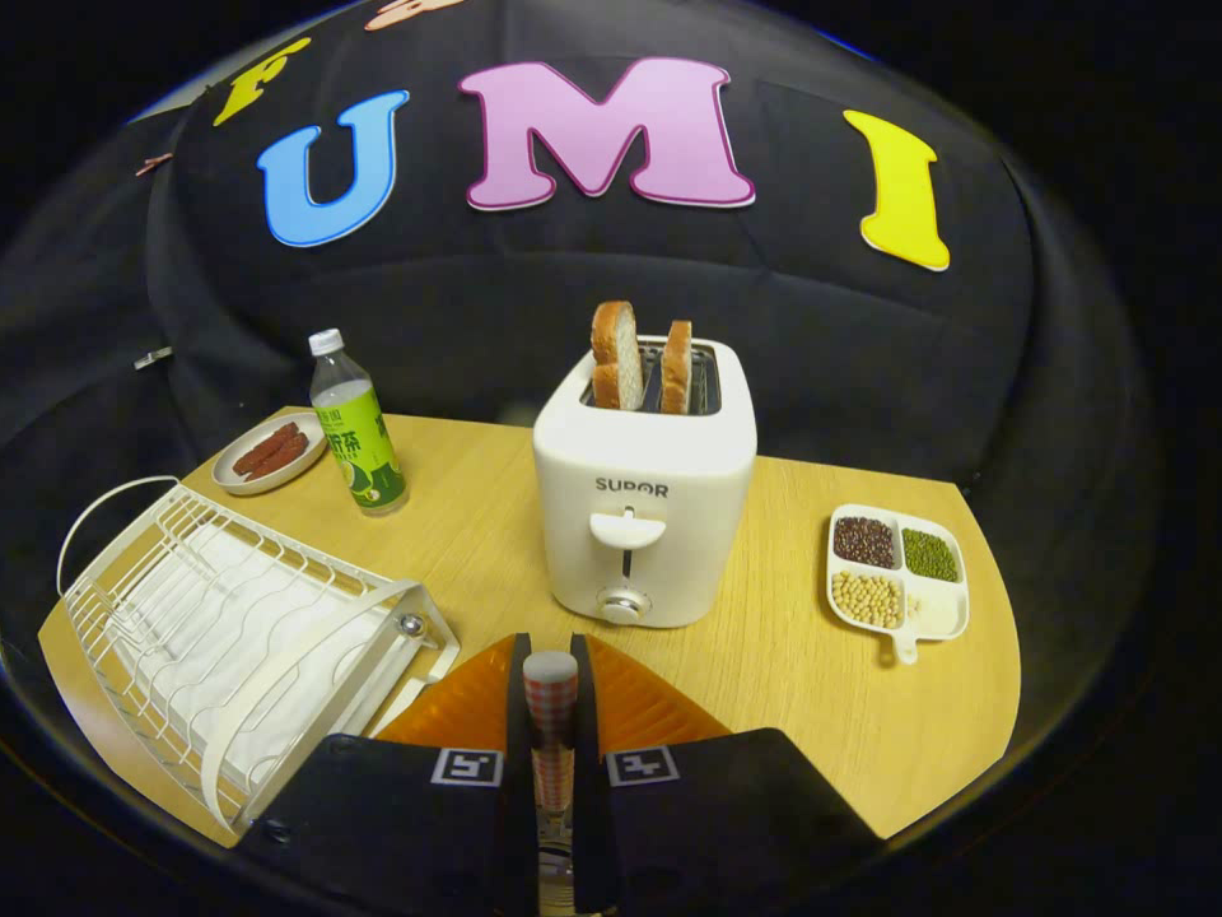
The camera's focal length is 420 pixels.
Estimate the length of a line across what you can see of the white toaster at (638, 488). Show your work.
Real size ≈ 11.4 cm
Edge pixels: (540, 500), (752, 476)
Size in pixels = √((752 - 540)² + (500 - 476)²) = 213 px
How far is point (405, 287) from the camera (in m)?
0.508
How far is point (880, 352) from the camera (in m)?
0.407
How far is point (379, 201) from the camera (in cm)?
41.7
